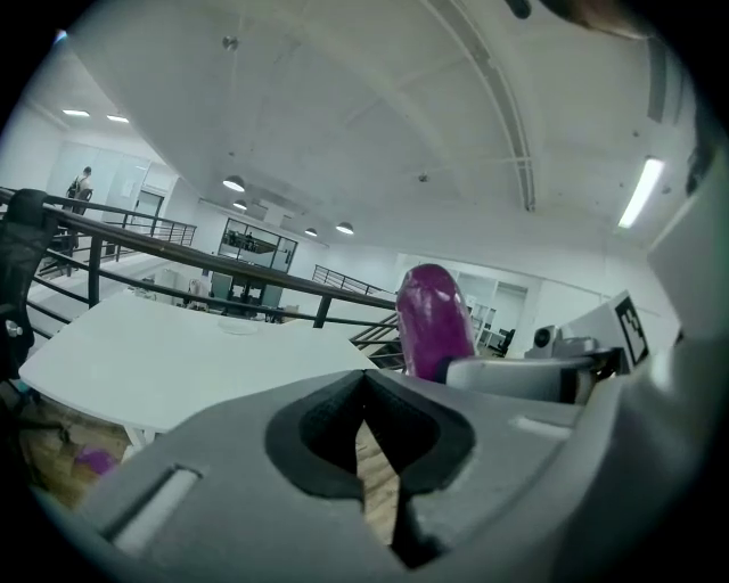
The photo places the eggplant near (433, 321) at a depth of 0.10 meters.
The z-distance from the camera to the spot at (342, 237) is 6.95 meters.
The depth gap between the spot at (213, 330) and the farther spot at (437, 155) is 1.92 meters.
